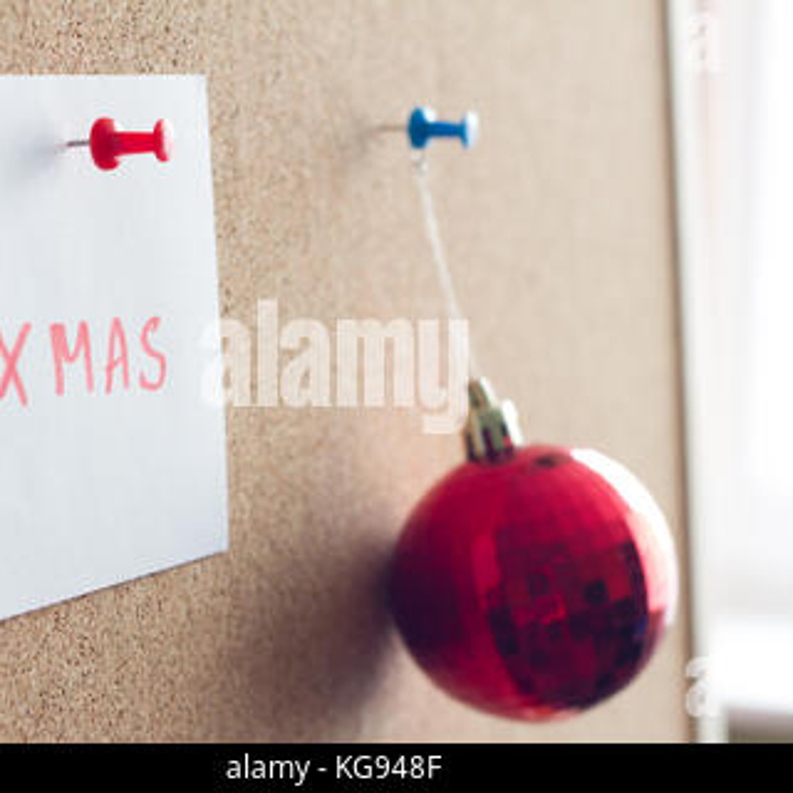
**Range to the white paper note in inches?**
About 12.5 inches

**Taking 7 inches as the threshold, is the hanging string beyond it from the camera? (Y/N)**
Y

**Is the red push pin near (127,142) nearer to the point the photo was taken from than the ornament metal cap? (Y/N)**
Y

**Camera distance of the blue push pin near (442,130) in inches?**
About 15.1 inches

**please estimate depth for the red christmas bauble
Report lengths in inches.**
About 13.9 inches

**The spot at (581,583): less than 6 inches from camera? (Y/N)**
N

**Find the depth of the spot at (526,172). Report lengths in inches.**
About 17.4 inches

